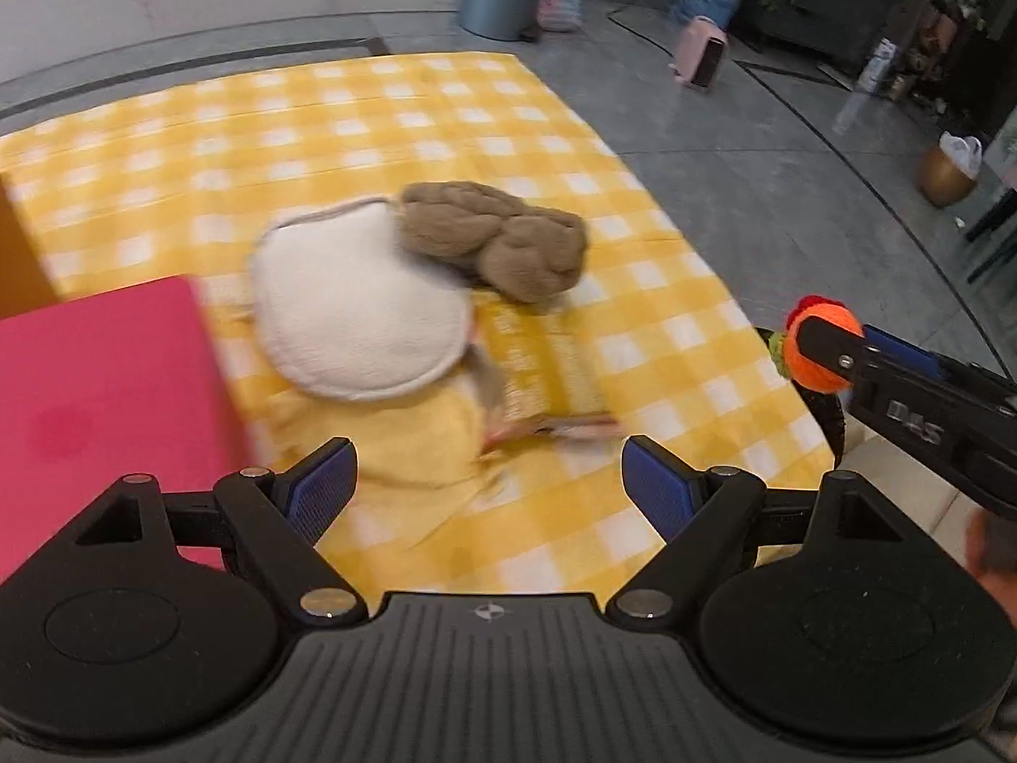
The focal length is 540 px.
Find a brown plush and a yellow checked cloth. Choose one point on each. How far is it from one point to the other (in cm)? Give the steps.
Brown plush: pixel (528, 250), depth ≈ 30.2 cm
Yellow checked cloth: pixel (154, 185), depth ≈ 35.6 cm
Difference in the image plane ≈ 29.1 cm
Depth difference = 35.6 - 30.2 = 5.4 cm
Total distance = √(difference in the image plane² + depth difference²) = √(29.1² + 5.4²) = 29.6 cm
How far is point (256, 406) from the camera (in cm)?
27.7
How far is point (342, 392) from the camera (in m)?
0.271
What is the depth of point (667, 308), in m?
0.387
